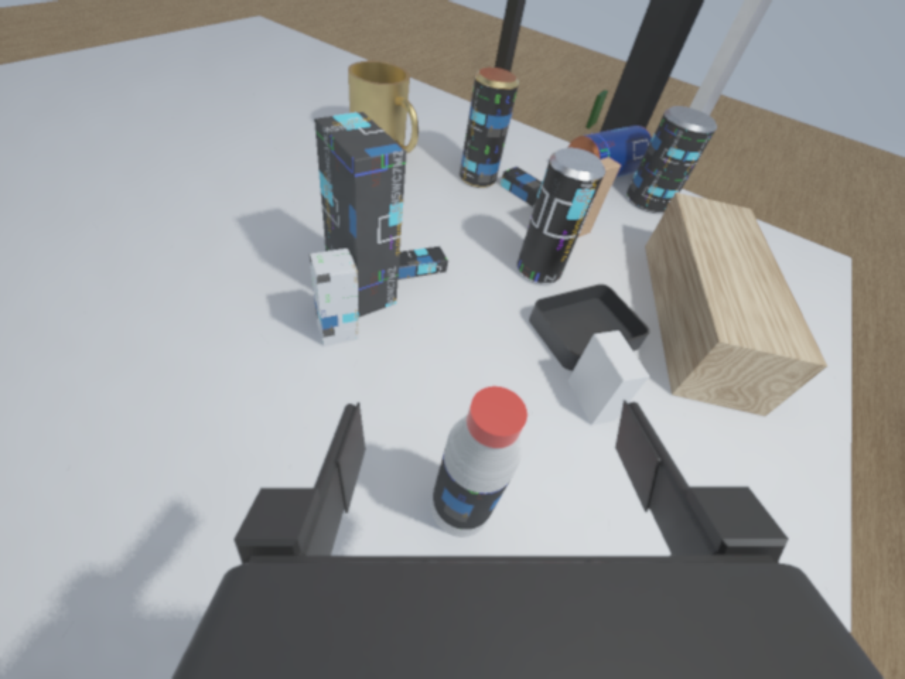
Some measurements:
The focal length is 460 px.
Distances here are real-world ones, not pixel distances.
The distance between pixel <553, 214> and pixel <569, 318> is 11 centimeters.
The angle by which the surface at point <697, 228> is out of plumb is 90 degrees.
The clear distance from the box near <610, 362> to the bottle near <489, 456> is 11 centimeters.
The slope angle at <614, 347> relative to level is 1 degree.
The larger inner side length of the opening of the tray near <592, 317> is 9 centimeters.
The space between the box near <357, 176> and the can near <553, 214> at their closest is 15 centimeters.
